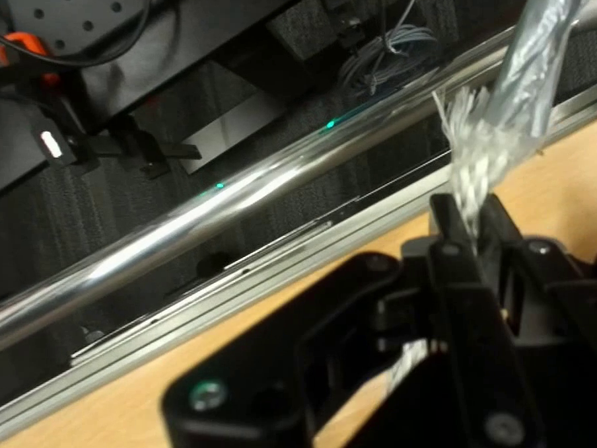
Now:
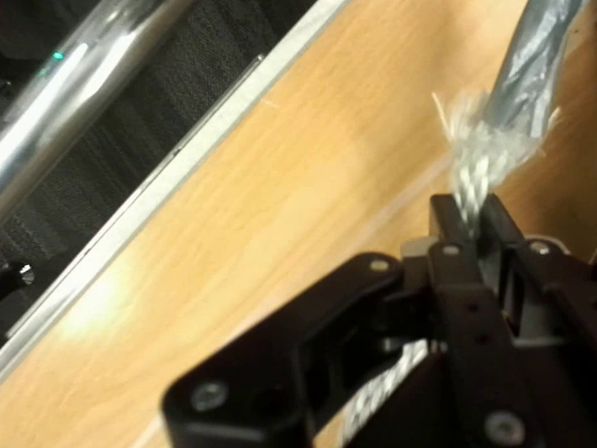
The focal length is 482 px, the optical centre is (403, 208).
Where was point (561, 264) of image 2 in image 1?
on the gripper
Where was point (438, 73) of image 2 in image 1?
hidden
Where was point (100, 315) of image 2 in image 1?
[154, 380]
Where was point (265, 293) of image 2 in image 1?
hidden
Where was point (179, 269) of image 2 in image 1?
hidden
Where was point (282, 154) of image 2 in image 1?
hidden
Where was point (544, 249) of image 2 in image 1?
on the gripper
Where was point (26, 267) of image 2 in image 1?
hidden
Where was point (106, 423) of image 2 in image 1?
out of view
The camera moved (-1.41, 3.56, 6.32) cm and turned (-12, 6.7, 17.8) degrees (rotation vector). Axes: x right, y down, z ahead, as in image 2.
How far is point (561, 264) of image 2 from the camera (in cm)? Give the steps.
Same point in image 1: it moves with the camera, so can't triangulate
Depth by eye ≈ 12.5 cm
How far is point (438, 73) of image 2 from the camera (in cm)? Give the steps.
Same point in image 1: hidden, so can't triangulate
Depth by eye ≈ 18.5 cm
